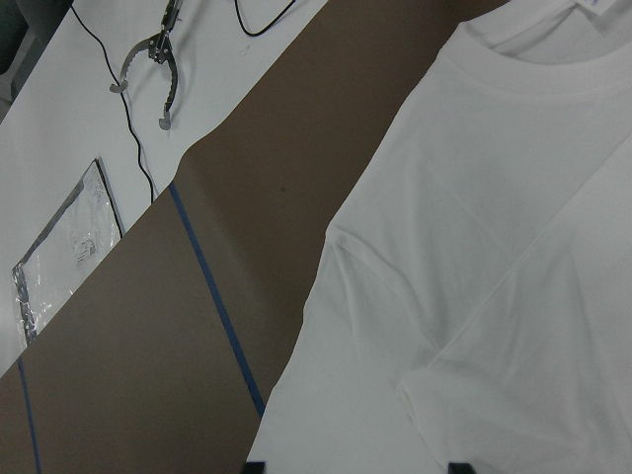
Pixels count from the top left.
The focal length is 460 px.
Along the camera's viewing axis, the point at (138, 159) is 0.743 meters out.
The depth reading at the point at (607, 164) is 0.270 meters.
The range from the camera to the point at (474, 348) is 0.301 meters.
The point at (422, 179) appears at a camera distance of 0.339 meters.
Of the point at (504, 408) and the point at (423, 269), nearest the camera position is the point at (504, 408).
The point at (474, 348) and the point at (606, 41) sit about 0.209 meters from each other.
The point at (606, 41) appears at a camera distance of 0.280 meters.
